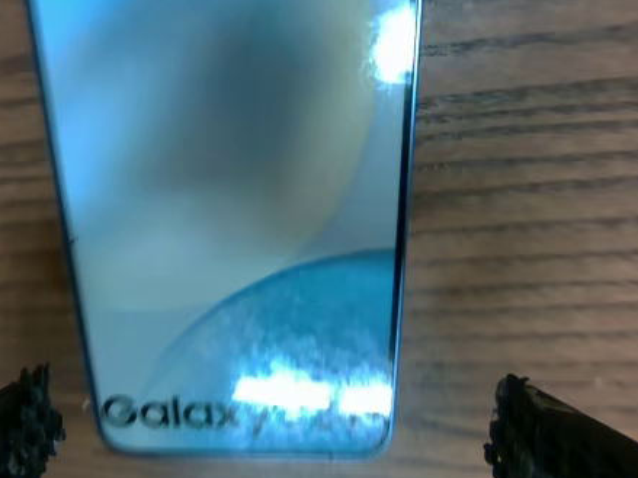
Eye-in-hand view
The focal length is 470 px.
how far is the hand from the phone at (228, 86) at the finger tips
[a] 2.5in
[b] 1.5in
[a]
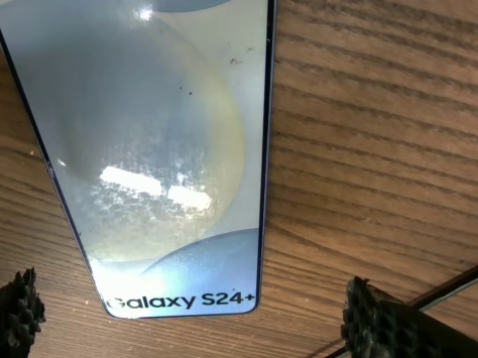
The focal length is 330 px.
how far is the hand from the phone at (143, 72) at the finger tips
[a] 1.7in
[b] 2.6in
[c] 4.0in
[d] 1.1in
[b]
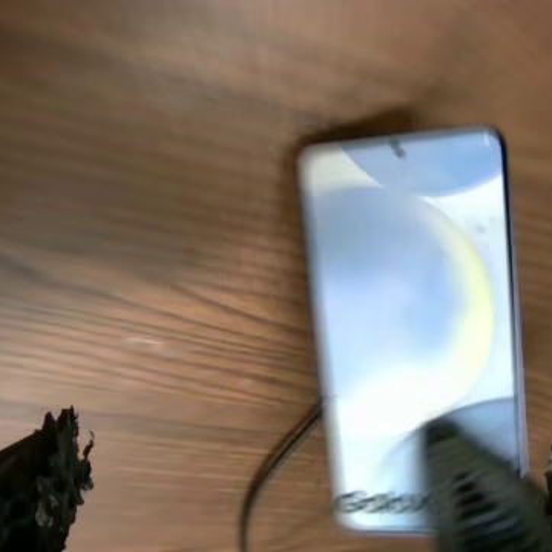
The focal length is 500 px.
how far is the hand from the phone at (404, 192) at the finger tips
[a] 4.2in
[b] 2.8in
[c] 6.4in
[a]
